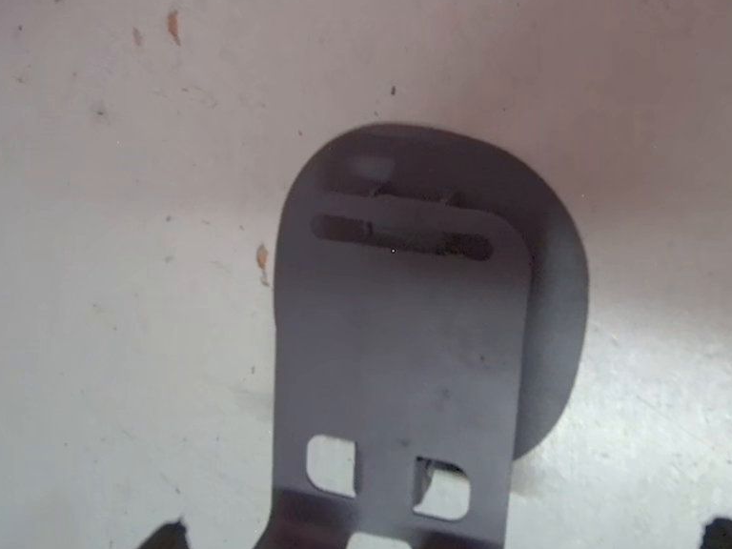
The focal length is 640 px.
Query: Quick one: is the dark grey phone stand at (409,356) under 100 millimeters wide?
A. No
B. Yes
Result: B
